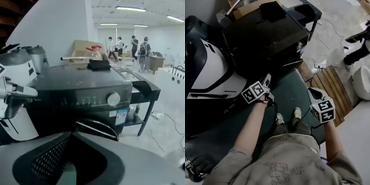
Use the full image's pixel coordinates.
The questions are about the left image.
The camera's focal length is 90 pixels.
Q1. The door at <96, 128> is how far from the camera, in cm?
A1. 49.0cm

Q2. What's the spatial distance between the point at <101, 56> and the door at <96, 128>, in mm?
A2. 965mm

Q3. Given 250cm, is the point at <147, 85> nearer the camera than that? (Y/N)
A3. Y

